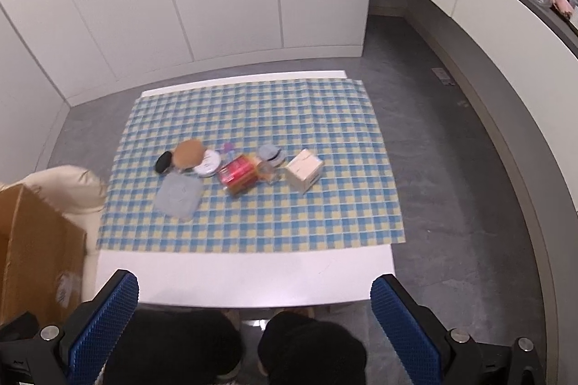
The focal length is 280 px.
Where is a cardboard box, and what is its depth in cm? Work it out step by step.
Position in the image: (303, 171)
Edge pixels: (289, 185), (316, 157)
Span in pixels = √((316 - 289)² + (185 - 157)²) = 39 px
Actual span ≈ 6.9 cm
Depth = focal length · actual span / span in pixels = 280 · 6.9 / 39 = 49.5 cm
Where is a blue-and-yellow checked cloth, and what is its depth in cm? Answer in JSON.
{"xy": [351, 207], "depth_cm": 47.5}
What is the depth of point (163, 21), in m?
1.089
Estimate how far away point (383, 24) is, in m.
1.496
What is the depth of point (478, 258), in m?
0.783
